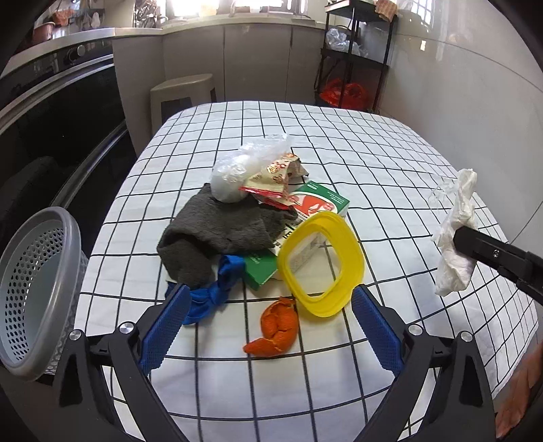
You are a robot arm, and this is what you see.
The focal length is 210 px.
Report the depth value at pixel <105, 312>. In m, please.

0.131 m

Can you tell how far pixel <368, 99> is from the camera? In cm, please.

75.4 cm

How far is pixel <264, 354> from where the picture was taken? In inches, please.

4.7 in

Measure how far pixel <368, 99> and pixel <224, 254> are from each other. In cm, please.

98.4 cm

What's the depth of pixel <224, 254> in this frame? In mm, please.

153 mm

